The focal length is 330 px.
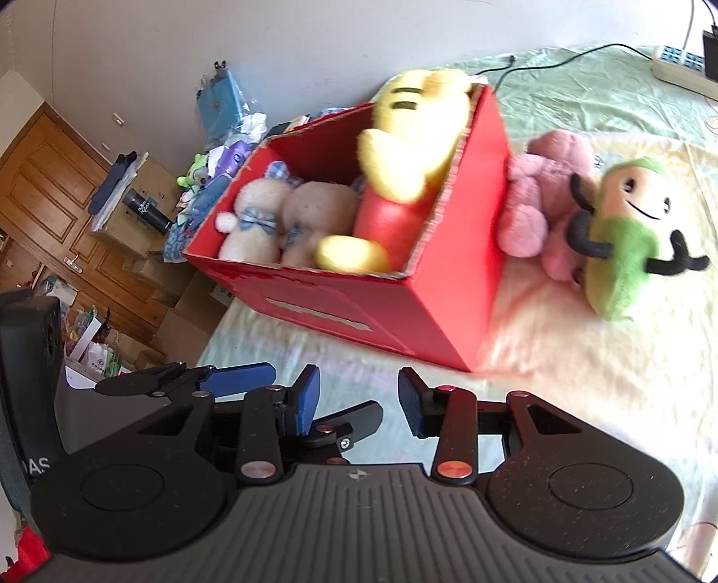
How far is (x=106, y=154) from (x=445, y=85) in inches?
102.27

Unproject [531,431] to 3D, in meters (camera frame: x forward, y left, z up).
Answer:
(0.065, -0.040, -0.032)

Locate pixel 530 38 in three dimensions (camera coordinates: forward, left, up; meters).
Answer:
(0.419, -0.312, 0.458)

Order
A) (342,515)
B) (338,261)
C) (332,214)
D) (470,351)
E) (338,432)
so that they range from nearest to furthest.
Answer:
(342,515) → (338,432) → (338,261) → (470,351) → (332,214)

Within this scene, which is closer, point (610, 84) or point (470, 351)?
point (470, 351)

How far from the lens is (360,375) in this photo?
29.0 centimetres

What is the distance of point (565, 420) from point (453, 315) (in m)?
0.130

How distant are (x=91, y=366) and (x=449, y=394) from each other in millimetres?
2252

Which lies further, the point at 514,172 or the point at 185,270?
the point at 185,270

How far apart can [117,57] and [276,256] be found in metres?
1.334

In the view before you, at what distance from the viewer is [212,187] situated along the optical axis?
0.779 meters

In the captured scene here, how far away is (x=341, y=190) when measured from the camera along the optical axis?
0.959ft

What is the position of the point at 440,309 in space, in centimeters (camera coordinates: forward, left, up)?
(17.9, -4.4, -1.0)

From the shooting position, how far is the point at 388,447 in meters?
0.239

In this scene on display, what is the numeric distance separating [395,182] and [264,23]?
2.549ft

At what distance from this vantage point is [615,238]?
0.167m

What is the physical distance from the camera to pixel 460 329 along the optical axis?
20.6 cm

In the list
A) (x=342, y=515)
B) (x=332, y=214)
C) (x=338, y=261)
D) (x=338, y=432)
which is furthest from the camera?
(x=332, y=214)

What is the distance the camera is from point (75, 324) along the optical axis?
1.671m

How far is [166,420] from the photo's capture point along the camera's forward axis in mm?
71

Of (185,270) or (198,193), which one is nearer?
(198,193)

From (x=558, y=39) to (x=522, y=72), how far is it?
12.9 cm

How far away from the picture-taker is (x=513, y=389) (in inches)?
8.43
